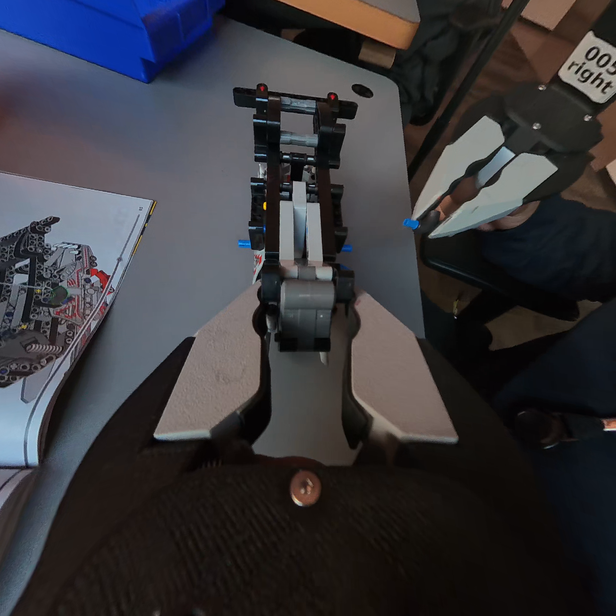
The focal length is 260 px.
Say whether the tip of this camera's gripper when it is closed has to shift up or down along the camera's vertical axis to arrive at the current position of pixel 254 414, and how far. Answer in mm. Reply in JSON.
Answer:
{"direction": "down", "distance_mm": 44}

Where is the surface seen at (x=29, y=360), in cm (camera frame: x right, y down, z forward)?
(-15.1, 2.9, 14.0)

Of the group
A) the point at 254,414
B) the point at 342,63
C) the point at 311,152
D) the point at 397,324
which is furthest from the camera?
the point at 342,63

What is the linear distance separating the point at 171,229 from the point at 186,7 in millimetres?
268

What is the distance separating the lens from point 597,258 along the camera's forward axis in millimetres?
282

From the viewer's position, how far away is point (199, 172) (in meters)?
0.245

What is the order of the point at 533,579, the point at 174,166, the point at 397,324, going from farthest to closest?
1. the point at 174,166
2. the point at 397,324
3. the point at 533,579

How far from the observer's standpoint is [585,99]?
190 mm

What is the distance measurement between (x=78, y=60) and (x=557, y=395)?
1.794 feet

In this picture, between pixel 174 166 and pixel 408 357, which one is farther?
pixel 174 166

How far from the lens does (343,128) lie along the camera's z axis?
155 mm

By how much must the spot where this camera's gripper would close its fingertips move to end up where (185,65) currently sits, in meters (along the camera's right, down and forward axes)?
(-0.149, -0.280, 0.162)

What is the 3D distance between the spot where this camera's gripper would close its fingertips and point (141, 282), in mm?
124

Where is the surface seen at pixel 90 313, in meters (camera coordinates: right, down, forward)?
(-0.139, 0.003, 0.166)

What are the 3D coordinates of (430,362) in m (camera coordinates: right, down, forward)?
(0.039, 0.017, 0.083)

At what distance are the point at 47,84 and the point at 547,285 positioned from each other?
0.586m

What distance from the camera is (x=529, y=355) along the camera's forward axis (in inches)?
9.73

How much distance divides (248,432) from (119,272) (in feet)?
0.568

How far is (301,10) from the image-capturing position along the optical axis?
0.397 metres

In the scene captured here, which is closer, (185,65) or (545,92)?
(545,92)

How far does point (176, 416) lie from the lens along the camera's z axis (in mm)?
67

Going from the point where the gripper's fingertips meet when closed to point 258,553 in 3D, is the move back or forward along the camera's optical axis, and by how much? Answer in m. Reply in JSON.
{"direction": "back", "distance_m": 0.110}

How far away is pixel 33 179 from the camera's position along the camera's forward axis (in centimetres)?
20.1

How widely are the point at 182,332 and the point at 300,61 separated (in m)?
0.449

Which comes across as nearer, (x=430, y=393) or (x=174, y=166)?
(x=430, y=393)

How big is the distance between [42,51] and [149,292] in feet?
1.021

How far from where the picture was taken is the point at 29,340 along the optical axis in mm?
146
